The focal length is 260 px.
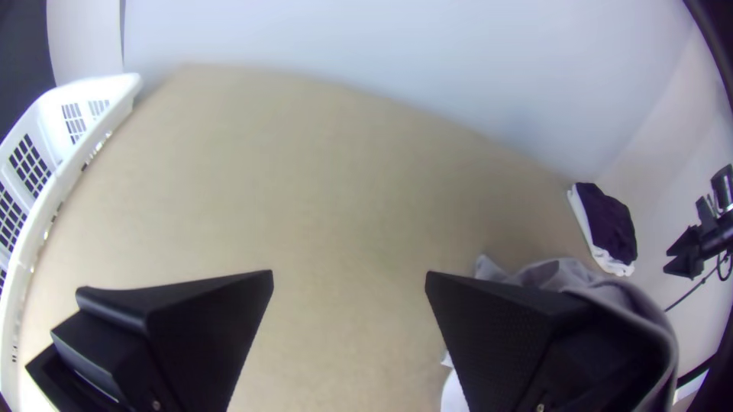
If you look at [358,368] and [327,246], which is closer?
[358,368]

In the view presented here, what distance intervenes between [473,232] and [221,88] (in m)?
0.41

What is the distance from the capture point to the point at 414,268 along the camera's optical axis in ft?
0.81

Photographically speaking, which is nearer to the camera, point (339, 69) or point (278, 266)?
point (278, 266)

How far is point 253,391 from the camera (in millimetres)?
145

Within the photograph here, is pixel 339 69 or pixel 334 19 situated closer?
pixel 334 19

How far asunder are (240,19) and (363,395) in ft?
2.37

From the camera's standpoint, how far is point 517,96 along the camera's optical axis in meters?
0.58

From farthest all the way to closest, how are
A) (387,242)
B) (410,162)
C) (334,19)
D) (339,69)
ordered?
(339,69)
(334,19)
(410,162)
(387,242)

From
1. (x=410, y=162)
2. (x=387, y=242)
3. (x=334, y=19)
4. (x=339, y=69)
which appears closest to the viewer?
(x=387, y=242)

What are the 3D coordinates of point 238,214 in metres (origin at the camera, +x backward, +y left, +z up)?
(-0.227, 0.100, -0.003)

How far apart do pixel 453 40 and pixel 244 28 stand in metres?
0.50

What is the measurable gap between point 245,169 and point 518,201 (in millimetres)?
425

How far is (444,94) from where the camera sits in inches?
24.20

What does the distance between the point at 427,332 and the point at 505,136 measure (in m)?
0.73

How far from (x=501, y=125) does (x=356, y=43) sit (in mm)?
482

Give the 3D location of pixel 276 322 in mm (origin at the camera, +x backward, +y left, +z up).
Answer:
(-182, 54, -84)

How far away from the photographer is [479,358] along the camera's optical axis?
0.209ft

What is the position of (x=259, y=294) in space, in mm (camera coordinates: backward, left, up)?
(-94, 34, -32)

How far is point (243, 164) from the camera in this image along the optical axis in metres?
0.26

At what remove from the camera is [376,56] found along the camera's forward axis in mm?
549

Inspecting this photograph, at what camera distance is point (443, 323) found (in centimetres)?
8.9

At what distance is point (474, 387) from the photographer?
6.3 cm
